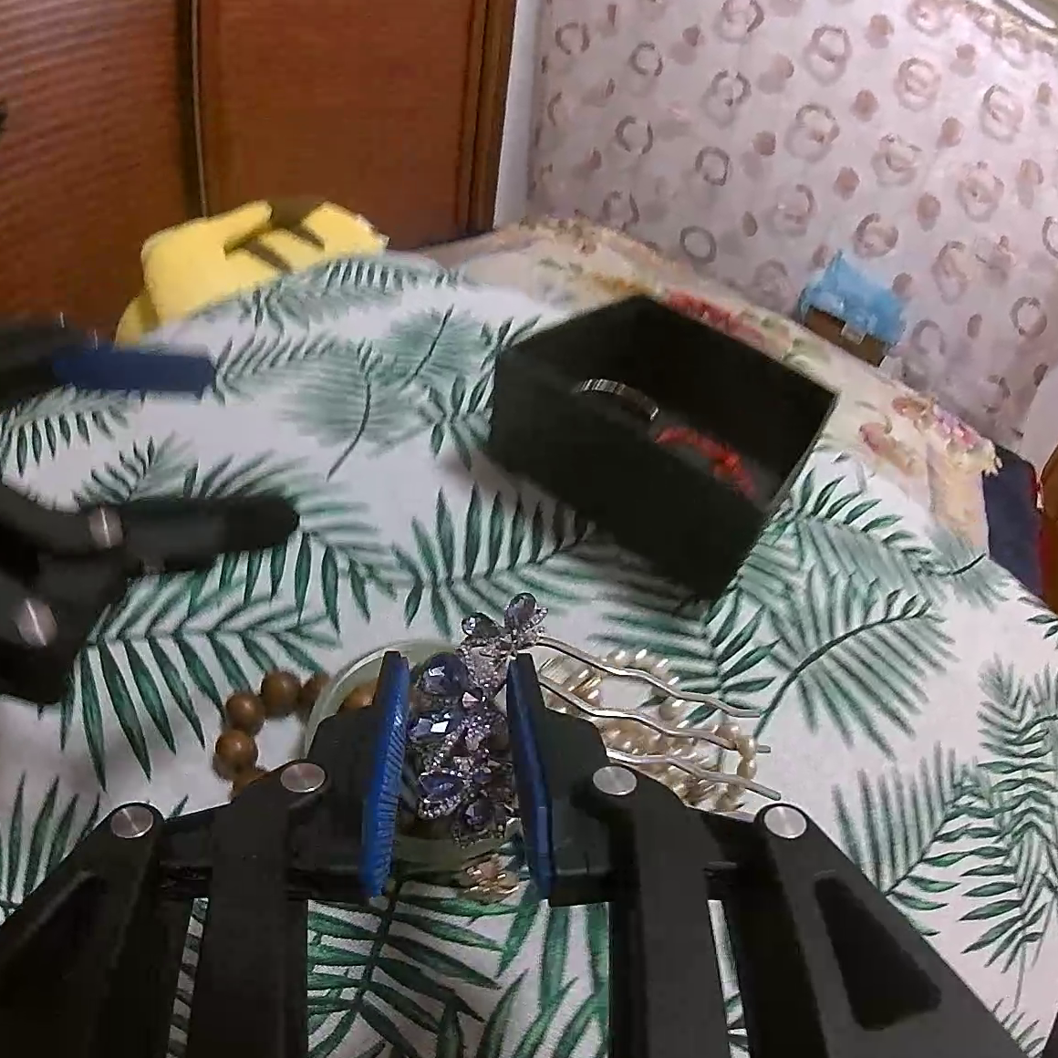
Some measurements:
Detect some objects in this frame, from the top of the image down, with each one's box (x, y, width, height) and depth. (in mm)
- yellow plush toy: [116, 200, 271, 142], 546 mm
- blue tissue pack: [797, 252, 108, 94], 1410 mm
- black box: [487, 297, 349, 302], 215 mm
- silver bracelet: [572, 378, 88, 45], 288 mm
- red bracelet: [653, 424, 103, 75], 264 mm

